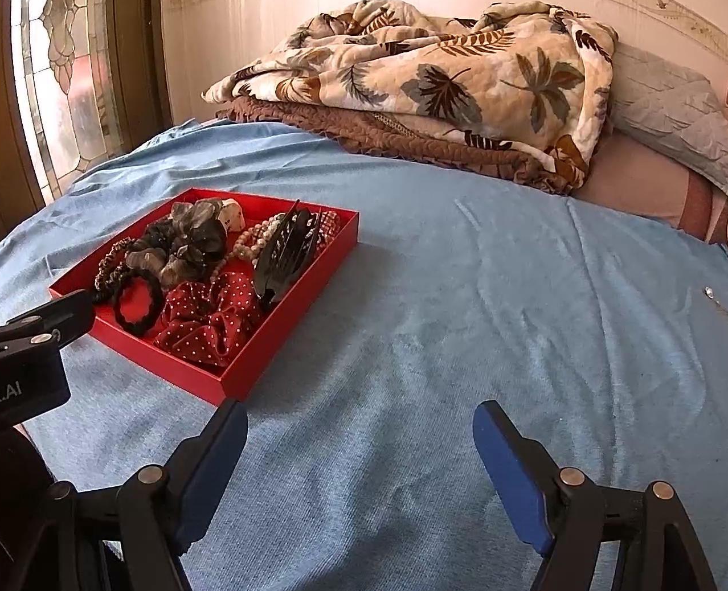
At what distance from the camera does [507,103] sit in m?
0.496

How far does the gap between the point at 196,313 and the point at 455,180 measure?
0.464 metres

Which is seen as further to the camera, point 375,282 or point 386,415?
point 375,282

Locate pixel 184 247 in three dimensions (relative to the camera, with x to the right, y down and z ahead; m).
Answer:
(-0.161, -0.044, 0.285)

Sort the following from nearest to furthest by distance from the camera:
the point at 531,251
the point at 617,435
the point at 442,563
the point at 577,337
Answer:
the point at 442,563, the point at 617,435, the point at 577,337, the point at 531,251

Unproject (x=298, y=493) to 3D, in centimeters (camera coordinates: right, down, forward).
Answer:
(-3.6, 10.8, 16.8)

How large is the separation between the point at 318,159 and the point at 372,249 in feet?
1.049

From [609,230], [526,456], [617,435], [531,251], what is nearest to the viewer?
[526,456]

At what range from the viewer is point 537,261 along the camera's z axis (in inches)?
14.53

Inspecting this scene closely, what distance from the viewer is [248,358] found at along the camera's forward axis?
20.9cm

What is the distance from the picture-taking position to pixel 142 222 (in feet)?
1.122

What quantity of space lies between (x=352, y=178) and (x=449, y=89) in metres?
0.239

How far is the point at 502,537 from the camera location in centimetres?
14.6

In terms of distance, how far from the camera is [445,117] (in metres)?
0.538

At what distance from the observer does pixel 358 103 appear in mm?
588

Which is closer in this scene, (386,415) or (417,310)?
(386,415)

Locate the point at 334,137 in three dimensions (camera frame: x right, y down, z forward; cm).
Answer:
(-5.8, -31.2, 63.9)

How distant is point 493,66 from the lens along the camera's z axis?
0.478m

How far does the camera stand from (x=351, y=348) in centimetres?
25.7

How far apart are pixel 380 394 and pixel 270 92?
701 mm

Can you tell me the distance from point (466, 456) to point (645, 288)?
34.6cm

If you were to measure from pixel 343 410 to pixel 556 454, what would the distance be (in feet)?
0.472

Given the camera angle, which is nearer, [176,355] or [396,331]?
[176,355]
